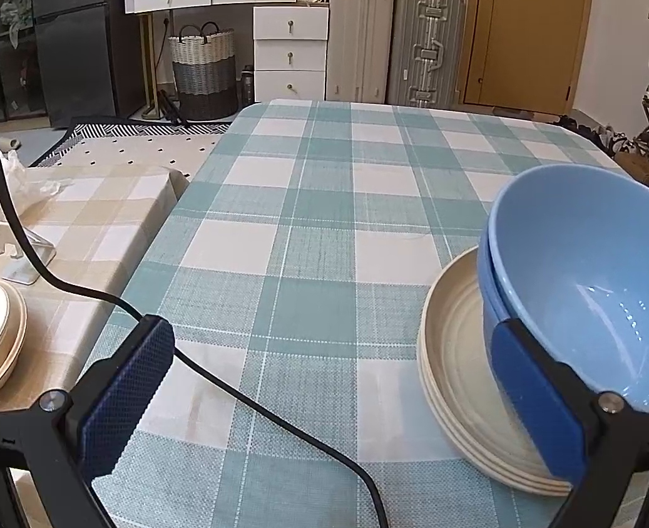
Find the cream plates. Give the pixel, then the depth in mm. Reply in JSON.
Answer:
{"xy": [455, 366], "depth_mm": 264}

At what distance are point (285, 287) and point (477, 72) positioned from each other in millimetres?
3127

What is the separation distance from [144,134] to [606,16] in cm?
388.6

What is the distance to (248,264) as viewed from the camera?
1.160 feet

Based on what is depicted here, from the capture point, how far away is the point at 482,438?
0.217m

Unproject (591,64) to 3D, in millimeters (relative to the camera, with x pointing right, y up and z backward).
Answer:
(2522, 1768, -2619)

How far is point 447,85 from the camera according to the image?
6.590ft

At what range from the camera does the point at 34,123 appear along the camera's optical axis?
7.871ft

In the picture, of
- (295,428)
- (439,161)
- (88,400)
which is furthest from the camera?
(439,161)

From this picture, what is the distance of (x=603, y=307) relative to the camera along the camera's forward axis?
0.816 ft

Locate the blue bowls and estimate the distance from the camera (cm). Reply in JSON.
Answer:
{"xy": [618, 291], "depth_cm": 24.7}

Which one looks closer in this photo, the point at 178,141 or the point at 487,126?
the point at 487,126

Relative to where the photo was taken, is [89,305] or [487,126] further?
[487,126]

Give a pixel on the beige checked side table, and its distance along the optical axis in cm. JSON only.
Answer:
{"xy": [104, 216], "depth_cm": 55.8}

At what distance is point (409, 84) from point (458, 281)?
2.053 metres

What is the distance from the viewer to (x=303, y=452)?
0.751ft

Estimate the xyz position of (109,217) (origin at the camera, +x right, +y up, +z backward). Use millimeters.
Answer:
(-351, 65, -559)

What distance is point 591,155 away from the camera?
591 millimetres

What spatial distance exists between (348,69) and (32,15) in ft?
8.024

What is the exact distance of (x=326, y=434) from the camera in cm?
23.9
